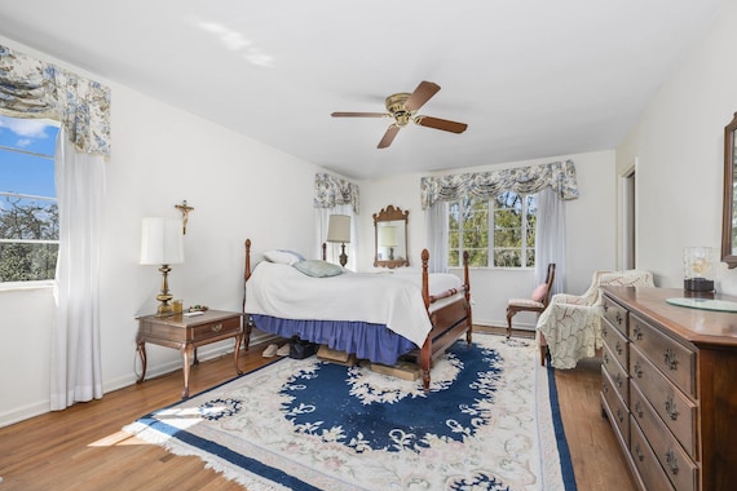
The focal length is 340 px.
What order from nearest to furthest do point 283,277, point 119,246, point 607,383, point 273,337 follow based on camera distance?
point 607,383
point 119,246
point 283,277
point 273,337

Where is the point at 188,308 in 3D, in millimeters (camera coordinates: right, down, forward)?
(-1749, 614, 3318)

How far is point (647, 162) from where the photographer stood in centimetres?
319

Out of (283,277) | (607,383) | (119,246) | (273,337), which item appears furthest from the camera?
(273,337)

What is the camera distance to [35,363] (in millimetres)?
2346

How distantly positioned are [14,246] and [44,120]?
0.93m

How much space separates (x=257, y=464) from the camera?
5.77 ft

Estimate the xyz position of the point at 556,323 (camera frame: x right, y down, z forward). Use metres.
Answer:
(1.66, 0.69, 3.00)

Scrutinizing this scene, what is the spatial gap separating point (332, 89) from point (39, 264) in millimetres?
2537

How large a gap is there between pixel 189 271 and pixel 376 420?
234 centimetres

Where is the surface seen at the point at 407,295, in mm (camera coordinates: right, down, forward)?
(329, 420, 2848)

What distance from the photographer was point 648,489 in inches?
51.2

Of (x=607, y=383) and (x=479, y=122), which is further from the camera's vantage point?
(x=479, y=122)

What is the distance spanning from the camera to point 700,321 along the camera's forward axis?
115cm

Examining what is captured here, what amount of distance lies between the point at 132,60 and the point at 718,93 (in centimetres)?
373

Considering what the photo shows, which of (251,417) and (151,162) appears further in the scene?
(151,162)

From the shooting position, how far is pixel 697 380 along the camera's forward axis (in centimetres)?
96

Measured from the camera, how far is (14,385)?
2.24m

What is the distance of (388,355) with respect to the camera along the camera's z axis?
9.52ft

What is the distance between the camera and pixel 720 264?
188cm

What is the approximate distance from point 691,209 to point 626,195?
2.16 meters

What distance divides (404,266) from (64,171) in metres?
4.25

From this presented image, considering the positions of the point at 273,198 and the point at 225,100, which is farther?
the point at 273,198
